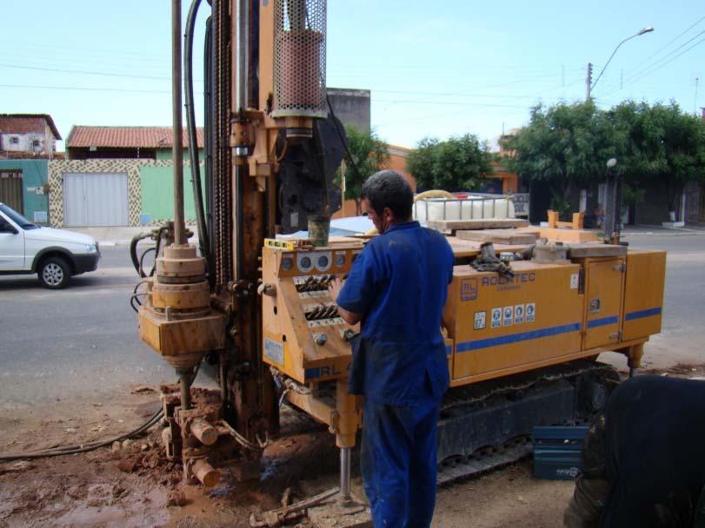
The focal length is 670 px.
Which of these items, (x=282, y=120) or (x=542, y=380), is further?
(x=542, y=380)

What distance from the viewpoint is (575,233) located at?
19.2 feet

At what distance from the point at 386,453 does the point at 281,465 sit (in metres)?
1.69

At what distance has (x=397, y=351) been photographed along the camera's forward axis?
312cm

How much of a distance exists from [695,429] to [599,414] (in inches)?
13.7

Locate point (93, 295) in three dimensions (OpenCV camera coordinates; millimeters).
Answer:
(-4173, 511, 10812)

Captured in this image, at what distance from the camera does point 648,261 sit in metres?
5.56

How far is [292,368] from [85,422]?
2.65 m

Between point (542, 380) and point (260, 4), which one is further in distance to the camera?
point (542, 380)

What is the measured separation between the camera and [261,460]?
4645mm

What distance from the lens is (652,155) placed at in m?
28.5

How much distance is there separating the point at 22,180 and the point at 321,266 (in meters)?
25.2

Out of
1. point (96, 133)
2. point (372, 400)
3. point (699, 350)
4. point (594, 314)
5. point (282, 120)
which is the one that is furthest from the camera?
point (96, 133)

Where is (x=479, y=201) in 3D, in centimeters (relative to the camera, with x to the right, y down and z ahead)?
(126, -62, 666)

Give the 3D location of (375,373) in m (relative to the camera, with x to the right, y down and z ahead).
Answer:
(0.11, 0.52, 3.17)

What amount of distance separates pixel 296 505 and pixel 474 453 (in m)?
1.54

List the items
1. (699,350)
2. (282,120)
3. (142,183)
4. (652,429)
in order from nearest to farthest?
(652,429)
(282,120)
(699,350)
(142,183)

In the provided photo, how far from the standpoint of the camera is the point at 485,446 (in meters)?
4.87

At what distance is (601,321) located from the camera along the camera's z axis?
17.2 feet

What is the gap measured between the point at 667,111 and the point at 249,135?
28378 millimetres

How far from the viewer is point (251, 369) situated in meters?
4.41

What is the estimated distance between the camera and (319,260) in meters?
3.98

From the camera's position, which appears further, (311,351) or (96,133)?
(96,133)
